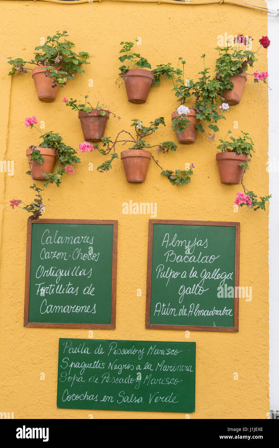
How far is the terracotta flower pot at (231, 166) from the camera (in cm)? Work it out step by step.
Edges: (231, 152), (231, 184)
Actual span ≈ 26.9 cm
Span in pixels = 184 - 152 = 32 px
Focal length ≈ 360 px
Depth = focal length × actual span / span in pixels = 360 × 26.9 / 32 = 302.6 cm
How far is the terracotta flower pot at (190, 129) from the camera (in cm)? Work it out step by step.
Edges: (189, 108), (189, 144)
Actual span ≈ 29.3 cm
Span in pixels = 144 - 108 = 36 px
Depth = focal length × actual span / span in pixels = 360 × 29.3 / 36 = 293.0 cm
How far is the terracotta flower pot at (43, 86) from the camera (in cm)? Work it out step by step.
Edges: (39, 66), (50, 102)
Actual span ≈ 32.3 cm
Span in pixels = √((50 - 39)² + (102 - 66)²) = 38 px
Depth = focal length × actual span / span in pixels = 360 × 32.3 / 38 = 306.0 cm
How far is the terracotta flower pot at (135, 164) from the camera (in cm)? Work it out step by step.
Edges: (135, 149), (135, 183)
Actual span ≈ 27.8 cm
Span in pixels = 183 - 149 = 34 px
Depth = focal length × actual span / span in pixels = 360 × 27.8 / 34 = 294.4 cm
